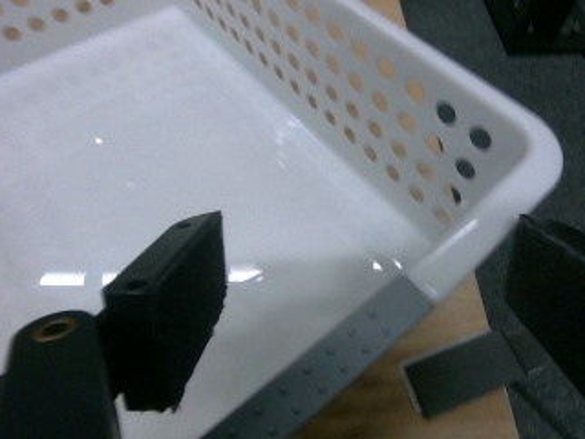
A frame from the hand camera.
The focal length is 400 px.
1. distance camera the grey strip near (329, 361)
In centimetres, please. A rough figure will do. Answer in a sentence.
I'd say 8 cm.
2. Which of the two, point (66, 194) or point (465, 247), is further from the camera? Answer in a sentence.
That's point (66, 194).
3. Where along the depth axis is point (260, 277), counting from the camera? In centimetres, please. A rough figure will do. Answer in a sentence.
Point (260, 277) sits about 19 cm away.
4. Judging by depth only, is point (370, 355) nearer to the viewer than point (48, 383)? Reply YES or NO.
NO.
5. Could you estimate how far point (582, 32) is from the camera? In centimetres, please. A rough figure will do. Answer in a sentence.
It's roughly 120 cm from the lens.
6. So how far is the grey strip near (329, 361) from point (465, 247)? In centimetres, please. A rough figure will do. Tell me briefly.
About 4 cm.
7. I need the actual distance from point (370, 355) to point (260, 277), not the on-screen one. In centimetres, please. A rough figure will do. Tell me briefly.
Close to 11 cm.
8. Point (85, 178) from point (48, 383), distance? In centimetres, please. A rough figure will do. Tell me briefly.
About 19 cm apart.
